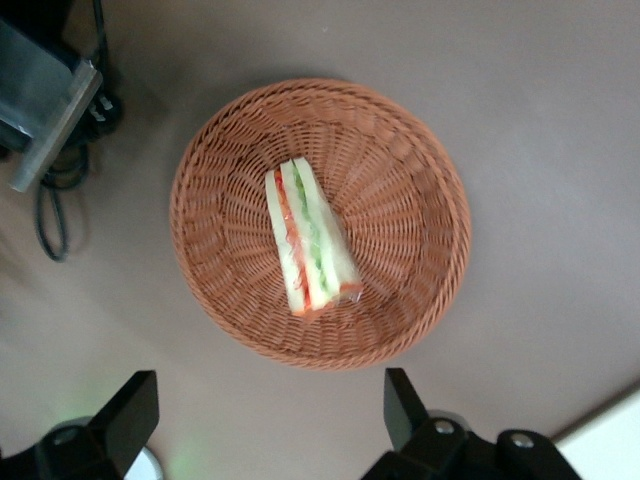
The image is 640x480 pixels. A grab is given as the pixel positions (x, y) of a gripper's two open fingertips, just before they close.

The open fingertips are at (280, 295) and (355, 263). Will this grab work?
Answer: Yes

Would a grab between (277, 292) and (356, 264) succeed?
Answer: Yes

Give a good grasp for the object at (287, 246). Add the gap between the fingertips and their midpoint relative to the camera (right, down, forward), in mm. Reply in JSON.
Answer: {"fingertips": [[271, 283], [352, 252]], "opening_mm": 78, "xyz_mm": [-10, 20, 331]}

